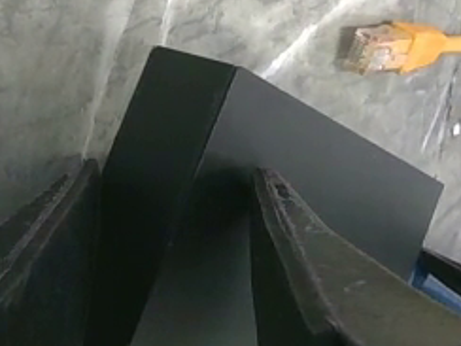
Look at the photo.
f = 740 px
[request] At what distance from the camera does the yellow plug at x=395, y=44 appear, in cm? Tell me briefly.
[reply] The yellow plug at x=395, y=44 sits 21.2cm from the camera.
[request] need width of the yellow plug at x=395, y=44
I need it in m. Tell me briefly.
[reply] To fit around the yellow plug at x=395, y=44, the fingers should spread 0.014m.
